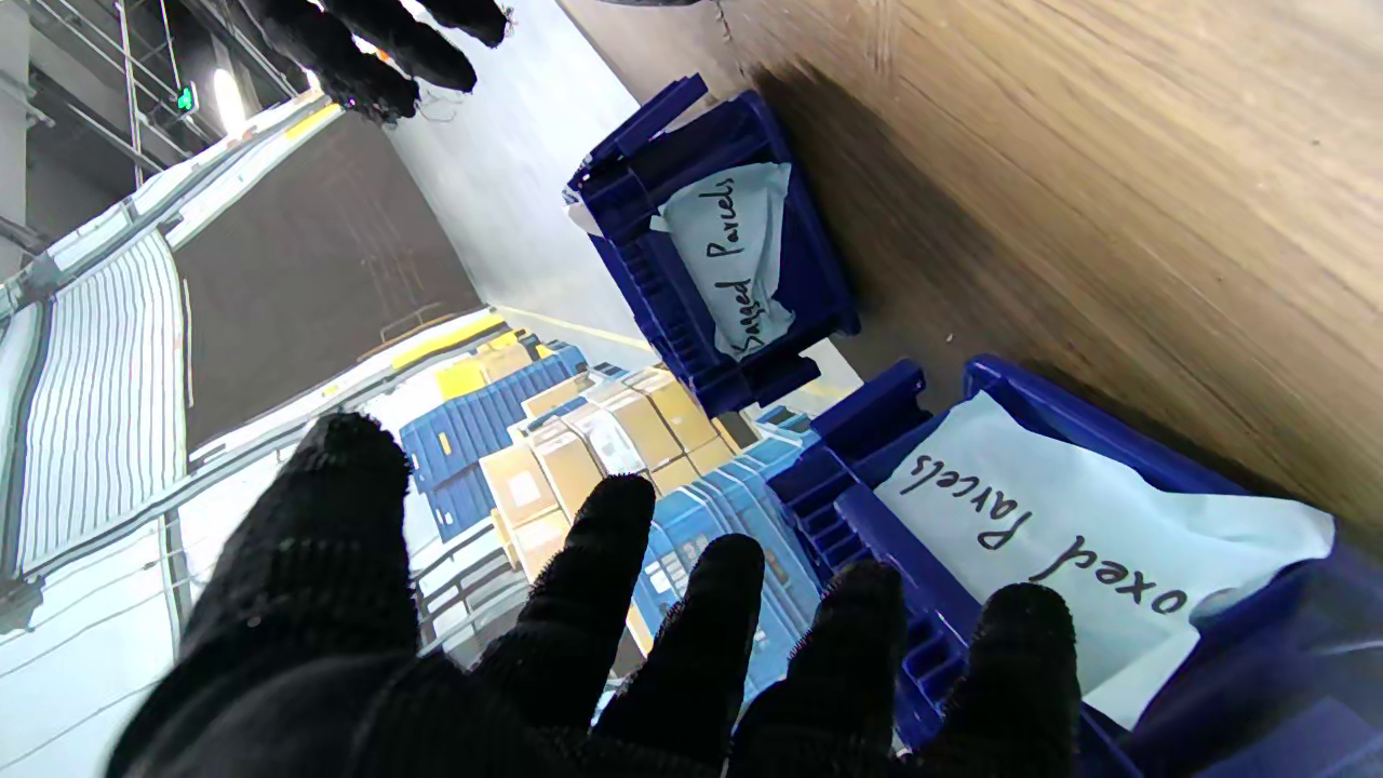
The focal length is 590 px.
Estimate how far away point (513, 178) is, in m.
0.852
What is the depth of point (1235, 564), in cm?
19.4
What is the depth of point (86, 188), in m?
2.471
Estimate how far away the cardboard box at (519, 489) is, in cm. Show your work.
Physical size ≈ 5.4 cm
Edge pixels: (496, 501), (544, 477)
Apparent size = sqrt((544 - 496)^2 + (501 - 477)^2) = 54 px
Distance = focal length * physical size / apparent size = 590 * 5.4 / 54 = 59.0 cm
